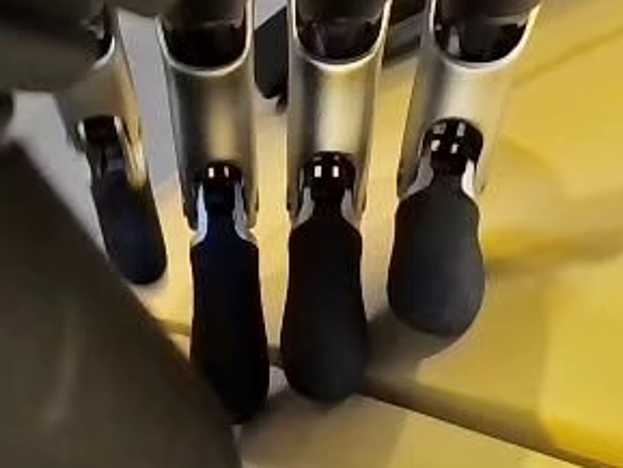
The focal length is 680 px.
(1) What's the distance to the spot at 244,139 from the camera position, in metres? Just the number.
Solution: 0.143
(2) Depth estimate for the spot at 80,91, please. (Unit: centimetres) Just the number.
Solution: 13.3
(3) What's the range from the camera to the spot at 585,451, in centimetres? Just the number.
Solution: 10.1
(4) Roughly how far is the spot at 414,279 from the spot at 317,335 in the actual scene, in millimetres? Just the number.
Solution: 22
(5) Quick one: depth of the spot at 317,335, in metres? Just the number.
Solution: 0.134
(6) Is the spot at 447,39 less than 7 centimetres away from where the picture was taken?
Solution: no
